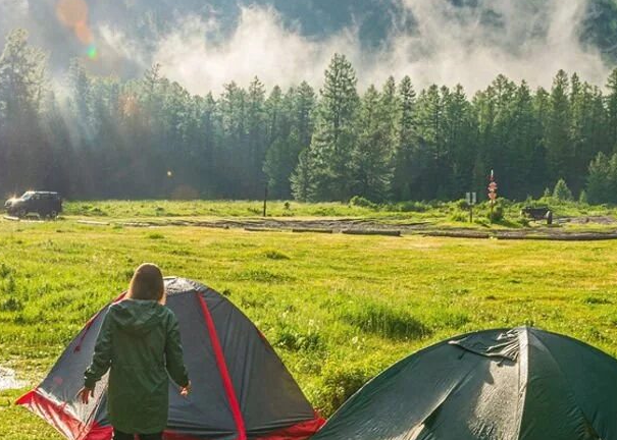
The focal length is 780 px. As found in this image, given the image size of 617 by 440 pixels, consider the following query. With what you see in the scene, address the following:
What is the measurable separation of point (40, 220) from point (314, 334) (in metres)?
43.6

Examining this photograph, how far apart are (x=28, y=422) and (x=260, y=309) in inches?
337

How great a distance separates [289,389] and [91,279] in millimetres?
12684

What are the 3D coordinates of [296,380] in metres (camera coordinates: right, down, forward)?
(-0.20, 2.53, 12.14)

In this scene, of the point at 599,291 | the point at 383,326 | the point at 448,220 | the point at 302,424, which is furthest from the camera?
the point at 448,220

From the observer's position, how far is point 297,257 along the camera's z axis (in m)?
33.0

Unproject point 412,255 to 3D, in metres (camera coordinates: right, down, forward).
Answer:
(4.56, 1.63, 35.40)

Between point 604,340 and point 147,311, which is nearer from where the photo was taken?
point 147,311

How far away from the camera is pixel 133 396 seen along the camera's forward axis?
765 cm

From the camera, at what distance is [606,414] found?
7827mm

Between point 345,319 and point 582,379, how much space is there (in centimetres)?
974

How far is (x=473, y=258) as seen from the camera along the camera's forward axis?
3455 centimetres

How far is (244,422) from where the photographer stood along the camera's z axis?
33.1 ft

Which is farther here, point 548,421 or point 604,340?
point 604,340

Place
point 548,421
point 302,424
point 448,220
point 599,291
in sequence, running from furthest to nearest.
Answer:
point 448,220 > point 599,291 > point 302,424 > point 548,421

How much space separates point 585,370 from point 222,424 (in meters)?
4.43

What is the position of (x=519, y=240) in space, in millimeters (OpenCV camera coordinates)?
(11023, 1199, 42519)

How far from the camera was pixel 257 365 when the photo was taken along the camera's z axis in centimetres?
1053

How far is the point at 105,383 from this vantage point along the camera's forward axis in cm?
975

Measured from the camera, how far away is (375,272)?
29.4 metres

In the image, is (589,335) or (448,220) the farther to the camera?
(448,220)

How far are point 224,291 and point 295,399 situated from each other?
34.5 ft

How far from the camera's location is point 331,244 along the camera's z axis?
3944 centimetres
